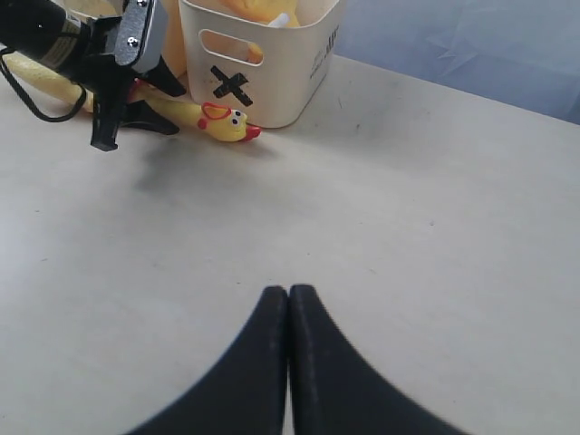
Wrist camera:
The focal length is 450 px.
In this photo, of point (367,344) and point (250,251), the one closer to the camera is point (367,344).
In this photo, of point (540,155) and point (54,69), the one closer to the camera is point (54,69).
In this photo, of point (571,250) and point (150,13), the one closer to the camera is point (150,13).
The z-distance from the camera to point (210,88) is 56 centimeters.
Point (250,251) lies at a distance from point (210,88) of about 23 centimeters.
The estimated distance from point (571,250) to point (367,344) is 27 centimeters.
